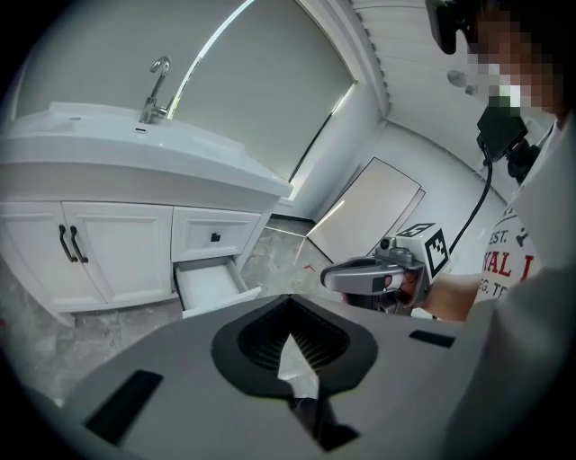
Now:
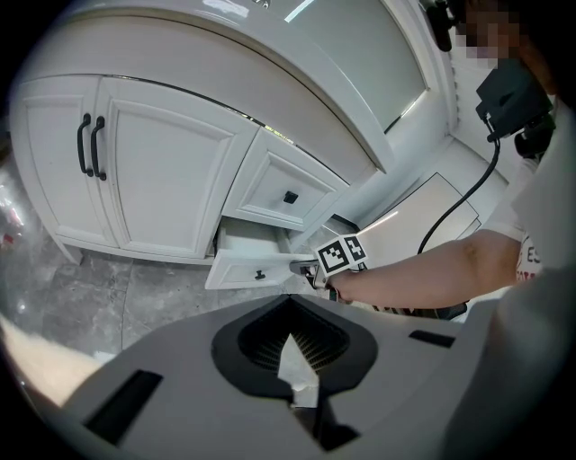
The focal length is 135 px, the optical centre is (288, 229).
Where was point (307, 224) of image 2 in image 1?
[240, 247]
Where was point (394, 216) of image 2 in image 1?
[341, 205]
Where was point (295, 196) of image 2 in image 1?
[218, 236]
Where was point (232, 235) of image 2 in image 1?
[188, 270]
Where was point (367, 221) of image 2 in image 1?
[320, 214]
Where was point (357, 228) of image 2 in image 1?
[314, 223]
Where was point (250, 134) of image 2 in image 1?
[169, 213]
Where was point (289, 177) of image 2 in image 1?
[209, 226]
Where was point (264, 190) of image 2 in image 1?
[194, 239]
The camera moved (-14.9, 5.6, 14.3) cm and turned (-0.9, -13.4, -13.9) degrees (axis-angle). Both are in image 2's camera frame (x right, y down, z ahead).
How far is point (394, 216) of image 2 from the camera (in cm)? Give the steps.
Match in image 1: (341, 205)
Lens distortion: too large to triangulate
Estimated depth ≈ 171.9 cm
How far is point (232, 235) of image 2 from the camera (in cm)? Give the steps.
Match in image 1: (188, 270)
Lens distortion: too large to triangulate
Estimated depth ≈ 47.0 cm
